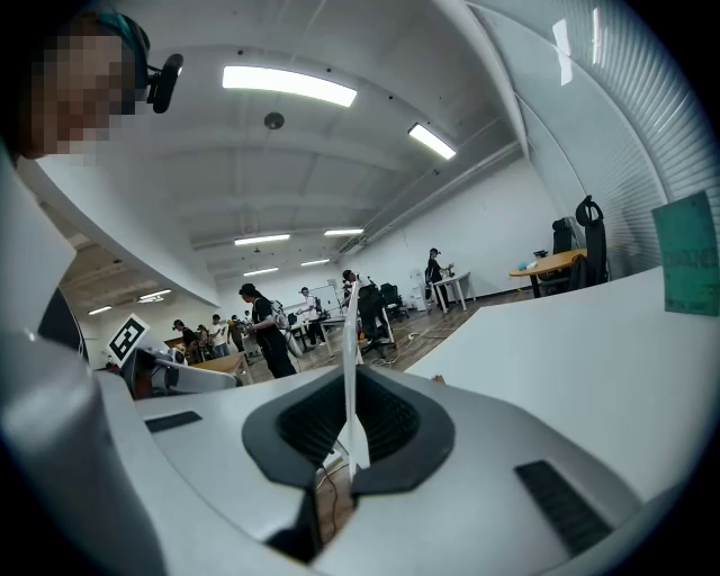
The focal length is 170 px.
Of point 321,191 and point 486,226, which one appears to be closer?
point 486,226

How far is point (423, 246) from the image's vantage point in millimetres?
4848

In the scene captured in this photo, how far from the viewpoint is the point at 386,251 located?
6.117 metres

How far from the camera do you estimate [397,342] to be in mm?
3104

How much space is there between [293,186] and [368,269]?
14.748 feet

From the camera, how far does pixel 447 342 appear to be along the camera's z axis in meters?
0.617

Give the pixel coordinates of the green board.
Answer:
[690, 250]

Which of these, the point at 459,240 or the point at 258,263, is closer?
the point at 459,240

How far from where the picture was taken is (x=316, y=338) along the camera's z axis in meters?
5.230

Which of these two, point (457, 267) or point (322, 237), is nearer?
point (457, 267)

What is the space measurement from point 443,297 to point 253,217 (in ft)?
17.522

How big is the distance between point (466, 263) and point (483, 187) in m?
1.903

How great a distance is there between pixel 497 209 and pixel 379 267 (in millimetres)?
4376

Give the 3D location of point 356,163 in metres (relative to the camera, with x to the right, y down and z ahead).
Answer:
(-0.034, -2.770, 3.379)

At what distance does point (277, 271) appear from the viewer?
20.804ft

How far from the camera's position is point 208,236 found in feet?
12.192

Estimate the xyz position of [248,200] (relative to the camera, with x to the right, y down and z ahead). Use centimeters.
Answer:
(-251.2, -194.8, 327.4)

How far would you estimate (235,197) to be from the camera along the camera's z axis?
3021mm
